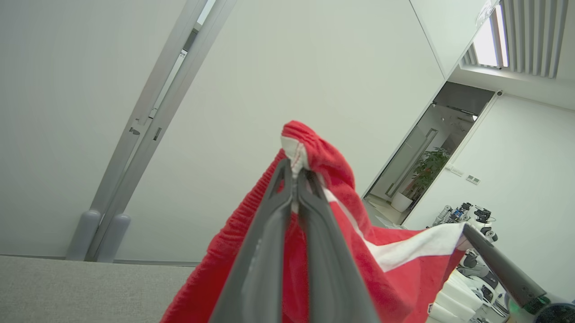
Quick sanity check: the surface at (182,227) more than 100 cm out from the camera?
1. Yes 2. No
2
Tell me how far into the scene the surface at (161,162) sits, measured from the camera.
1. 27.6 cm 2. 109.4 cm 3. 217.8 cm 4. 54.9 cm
4
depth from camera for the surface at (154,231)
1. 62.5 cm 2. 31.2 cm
1
